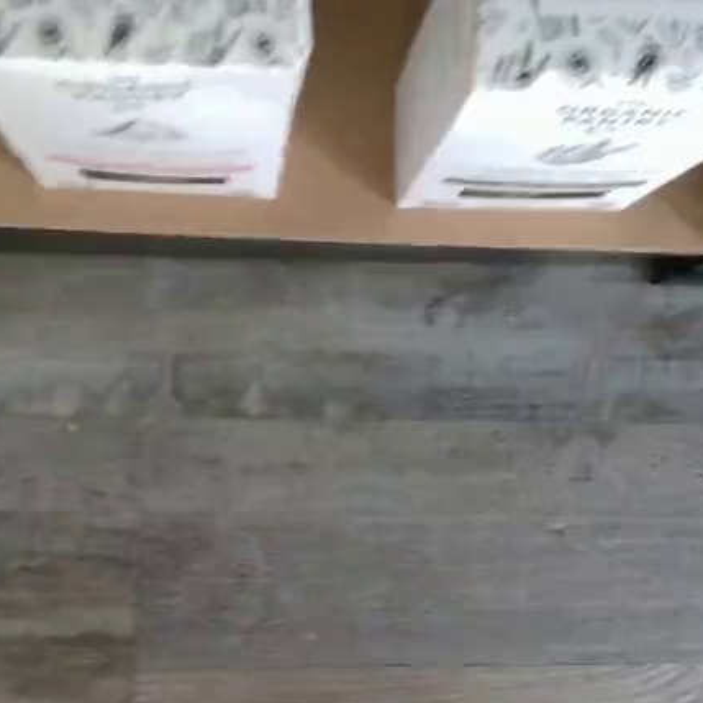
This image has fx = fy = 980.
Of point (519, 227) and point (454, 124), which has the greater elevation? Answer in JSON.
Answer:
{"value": "point (454, 124)"}
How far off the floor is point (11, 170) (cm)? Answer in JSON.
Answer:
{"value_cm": 7.0}
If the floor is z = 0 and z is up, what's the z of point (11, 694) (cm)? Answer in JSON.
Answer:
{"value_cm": 0.0}
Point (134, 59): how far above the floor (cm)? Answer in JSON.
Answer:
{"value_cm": 25.1}
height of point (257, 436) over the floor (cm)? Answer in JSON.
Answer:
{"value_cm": 0.0}
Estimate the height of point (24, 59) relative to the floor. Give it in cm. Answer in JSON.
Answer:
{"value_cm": 24.9}
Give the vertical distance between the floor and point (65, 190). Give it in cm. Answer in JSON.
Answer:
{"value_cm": 7.2}
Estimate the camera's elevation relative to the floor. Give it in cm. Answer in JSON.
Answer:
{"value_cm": 58.1}
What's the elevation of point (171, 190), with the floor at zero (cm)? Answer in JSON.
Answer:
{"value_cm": 8.4}
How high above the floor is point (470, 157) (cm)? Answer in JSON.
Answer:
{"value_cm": 17.2}
